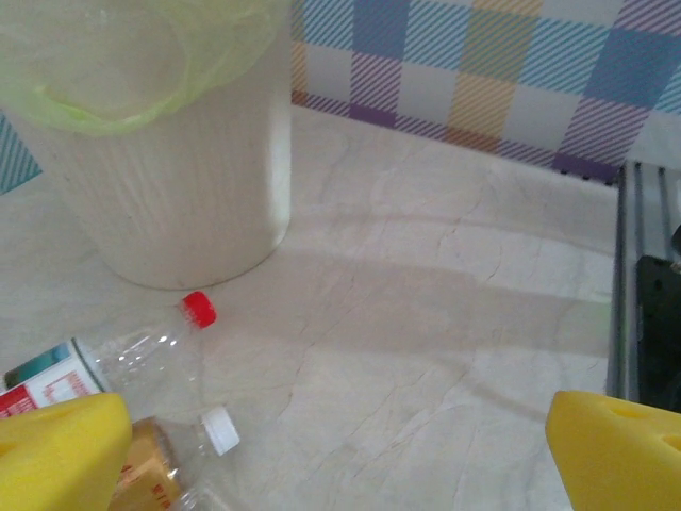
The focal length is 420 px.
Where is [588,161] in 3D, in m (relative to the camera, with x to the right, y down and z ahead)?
(0.382, -0.144, 0.622)

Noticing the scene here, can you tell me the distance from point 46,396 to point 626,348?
0.472m

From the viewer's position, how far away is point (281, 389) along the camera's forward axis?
0.349 meters

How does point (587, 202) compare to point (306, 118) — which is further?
point (306, 118)

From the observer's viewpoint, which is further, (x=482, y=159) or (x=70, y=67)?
(x=482, y=159)

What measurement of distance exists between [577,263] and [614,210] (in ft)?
0.411

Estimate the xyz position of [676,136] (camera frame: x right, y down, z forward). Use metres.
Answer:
(0.458, -0.161, 0.554)

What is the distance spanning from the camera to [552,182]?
55.6 cm

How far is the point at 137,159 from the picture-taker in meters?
0.291

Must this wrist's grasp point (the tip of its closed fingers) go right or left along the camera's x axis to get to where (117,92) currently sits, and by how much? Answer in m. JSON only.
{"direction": "left", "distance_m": 0.132}

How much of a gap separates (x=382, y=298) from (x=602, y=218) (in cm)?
30.7

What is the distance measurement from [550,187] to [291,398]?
43.4cm

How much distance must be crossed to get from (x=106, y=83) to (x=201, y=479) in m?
0.272

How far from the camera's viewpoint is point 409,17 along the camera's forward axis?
2.000 ft

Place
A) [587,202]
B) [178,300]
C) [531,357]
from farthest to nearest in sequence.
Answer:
[587,202], [178,300], [531,357]

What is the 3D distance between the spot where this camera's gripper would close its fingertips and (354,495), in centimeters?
24.1

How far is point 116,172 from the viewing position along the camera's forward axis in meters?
0.298

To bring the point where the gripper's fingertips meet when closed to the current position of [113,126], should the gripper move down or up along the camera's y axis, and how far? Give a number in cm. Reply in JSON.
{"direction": "up", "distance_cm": 11.9}

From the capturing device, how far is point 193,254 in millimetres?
383

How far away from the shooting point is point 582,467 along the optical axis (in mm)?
82

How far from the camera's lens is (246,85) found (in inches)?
11.60

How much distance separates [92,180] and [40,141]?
0.039 metres

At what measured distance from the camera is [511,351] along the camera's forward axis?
0.376m

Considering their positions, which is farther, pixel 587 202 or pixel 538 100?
pixel 538 100

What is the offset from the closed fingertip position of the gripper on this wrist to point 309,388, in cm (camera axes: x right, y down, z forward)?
(-2.2, 7.5, 25.7)

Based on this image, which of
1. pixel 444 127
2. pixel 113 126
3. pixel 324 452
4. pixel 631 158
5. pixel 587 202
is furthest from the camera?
pixel 444 127

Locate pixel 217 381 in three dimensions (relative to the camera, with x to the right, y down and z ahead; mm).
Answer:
(-99, 106, 352)
